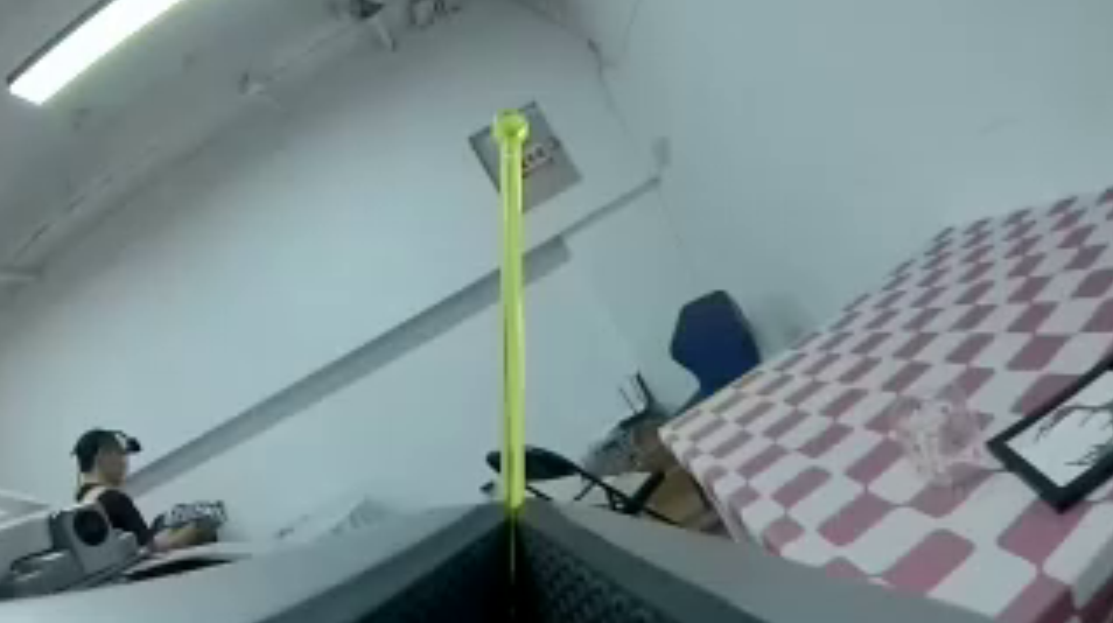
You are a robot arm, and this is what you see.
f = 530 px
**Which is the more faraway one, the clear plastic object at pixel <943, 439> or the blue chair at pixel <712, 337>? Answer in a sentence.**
I'd go with the blue chair.

